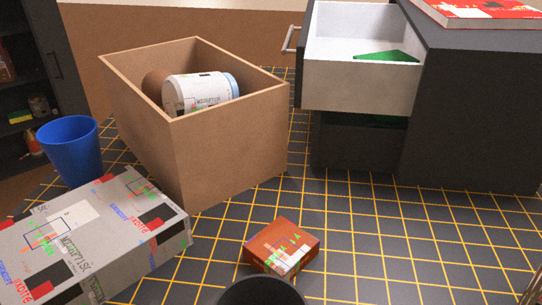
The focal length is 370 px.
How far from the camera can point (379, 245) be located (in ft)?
1.705

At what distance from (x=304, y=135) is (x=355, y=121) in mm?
118

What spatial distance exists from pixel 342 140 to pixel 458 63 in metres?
0.206

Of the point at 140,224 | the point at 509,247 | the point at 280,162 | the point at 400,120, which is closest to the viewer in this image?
the point at 140,224

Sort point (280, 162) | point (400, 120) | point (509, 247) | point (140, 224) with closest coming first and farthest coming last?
point (140, 224), point (509, 247), point (280, 162), point (400, 120)

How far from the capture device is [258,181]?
0.628 m

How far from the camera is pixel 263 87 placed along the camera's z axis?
61.8cm

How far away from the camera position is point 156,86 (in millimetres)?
629

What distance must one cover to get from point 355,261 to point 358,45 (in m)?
0.539

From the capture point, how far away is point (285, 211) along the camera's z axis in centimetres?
57.6

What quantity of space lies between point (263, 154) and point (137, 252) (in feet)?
0.810

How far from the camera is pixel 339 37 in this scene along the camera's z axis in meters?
0.895

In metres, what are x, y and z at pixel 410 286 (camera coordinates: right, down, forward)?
(0.177, 0.170, 0.465)

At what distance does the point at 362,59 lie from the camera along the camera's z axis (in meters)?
0.673

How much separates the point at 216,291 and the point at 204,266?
4.3 cm

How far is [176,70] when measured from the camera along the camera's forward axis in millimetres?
763

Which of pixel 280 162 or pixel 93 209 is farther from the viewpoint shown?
pixel 280 162

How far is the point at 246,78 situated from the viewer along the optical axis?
0.651m

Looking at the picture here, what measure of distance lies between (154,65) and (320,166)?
1.255ft

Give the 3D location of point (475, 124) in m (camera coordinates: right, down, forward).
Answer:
(0.308, -0.042, 0.554)

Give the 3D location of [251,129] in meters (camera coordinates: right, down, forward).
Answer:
(-0.030, -0.035, 0.561)

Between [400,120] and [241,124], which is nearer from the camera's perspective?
[241,124]
